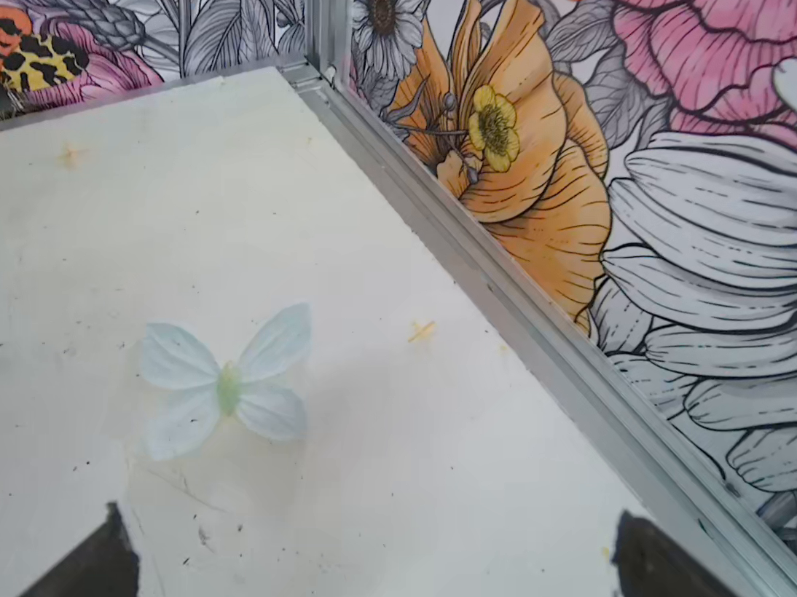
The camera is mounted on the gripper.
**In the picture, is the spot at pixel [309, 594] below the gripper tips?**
yes

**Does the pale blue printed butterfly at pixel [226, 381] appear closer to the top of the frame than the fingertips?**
yes

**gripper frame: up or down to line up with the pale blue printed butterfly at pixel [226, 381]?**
down

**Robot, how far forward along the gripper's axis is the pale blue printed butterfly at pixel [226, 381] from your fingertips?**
16.9 centimeters

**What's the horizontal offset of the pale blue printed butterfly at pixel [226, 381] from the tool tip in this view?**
8.4 centimeters to the left

